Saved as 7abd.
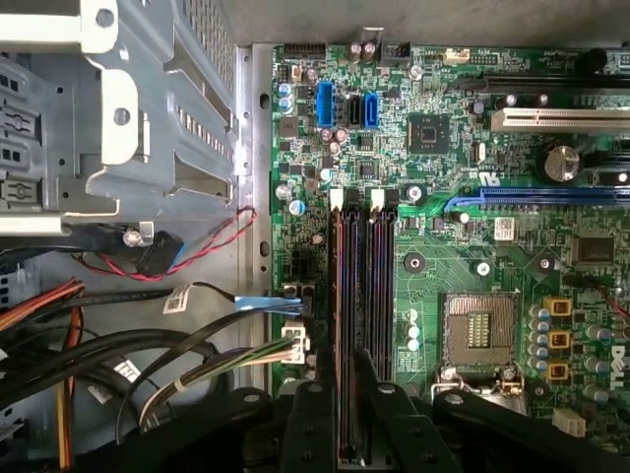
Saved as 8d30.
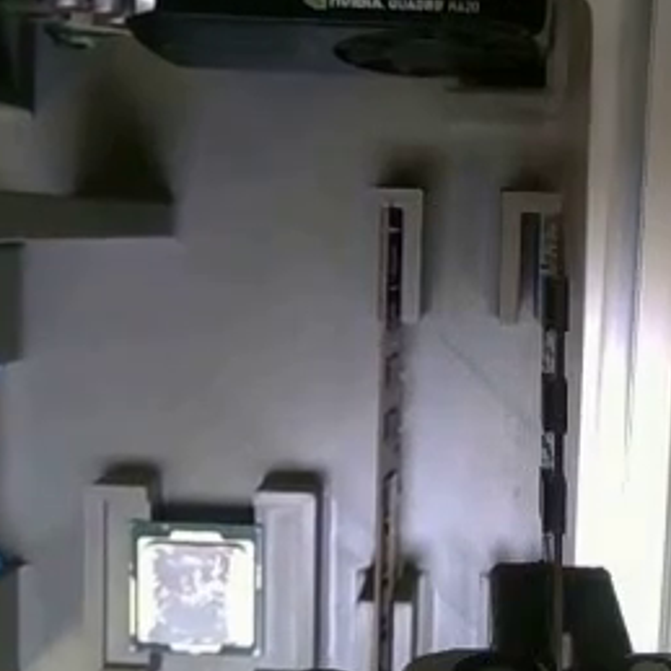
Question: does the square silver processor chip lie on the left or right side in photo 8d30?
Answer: Left

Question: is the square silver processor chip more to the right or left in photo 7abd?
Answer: Right

